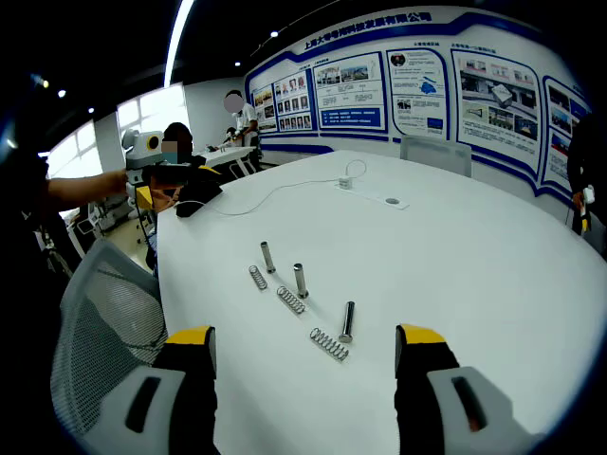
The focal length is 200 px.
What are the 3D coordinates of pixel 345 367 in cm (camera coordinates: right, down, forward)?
(4.3, 14.9, 18.6)

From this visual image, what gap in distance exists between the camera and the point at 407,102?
1607 millimetres

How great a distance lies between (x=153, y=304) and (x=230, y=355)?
0.229 metres

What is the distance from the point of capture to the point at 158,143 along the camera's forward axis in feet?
0.837

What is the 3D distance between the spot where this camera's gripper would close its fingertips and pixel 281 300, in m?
0.166

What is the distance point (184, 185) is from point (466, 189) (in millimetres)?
899

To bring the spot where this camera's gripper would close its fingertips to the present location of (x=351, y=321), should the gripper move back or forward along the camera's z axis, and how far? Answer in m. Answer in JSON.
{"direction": "forward", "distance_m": 0.104}

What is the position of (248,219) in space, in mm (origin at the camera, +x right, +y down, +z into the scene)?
(-158, -41, 520)

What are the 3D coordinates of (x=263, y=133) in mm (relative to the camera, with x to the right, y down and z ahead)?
(-999, -2324, 4074)

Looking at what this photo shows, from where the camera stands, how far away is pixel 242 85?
3.720 metres

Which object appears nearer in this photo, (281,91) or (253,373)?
(253,373)

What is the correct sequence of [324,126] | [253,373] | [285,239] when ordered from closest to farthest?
1. [253,373]
2. [285,239]
3. [324,126]

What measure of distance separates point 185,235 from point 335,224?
411 mm

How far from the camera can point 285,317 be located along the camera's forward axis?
0.844 ft

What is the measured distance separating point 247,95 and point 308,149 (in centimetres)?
252.4

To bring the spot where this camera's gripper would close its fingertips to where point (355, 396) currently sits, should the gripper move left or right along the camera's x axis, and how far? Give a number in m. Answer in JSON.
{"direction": "right", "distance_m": 0.046}

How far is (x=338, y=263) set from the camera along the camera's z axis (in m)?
0.338

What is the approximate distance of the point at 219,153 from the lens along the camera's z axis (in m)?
2.433

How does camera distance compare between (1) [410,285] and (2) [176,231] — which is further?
(2) [176,231]

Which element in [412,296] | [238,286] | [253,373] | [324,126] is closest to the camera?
[253,373]

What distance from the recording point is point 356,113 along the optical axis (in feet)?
7.175

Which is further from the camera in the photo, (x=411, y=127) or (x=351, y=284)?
(x=411, y=127)

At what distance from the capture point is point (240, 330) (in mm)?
241

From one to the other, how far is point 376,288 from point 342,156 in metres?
0.959

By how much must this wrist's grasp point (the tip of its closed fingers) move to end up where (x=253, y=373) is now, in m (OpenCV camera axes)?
(-0.066, 0.100, 0.061)

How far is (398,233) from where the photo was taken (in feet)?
1.283

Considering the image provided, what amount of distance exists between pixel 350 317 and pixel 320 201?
386 mm
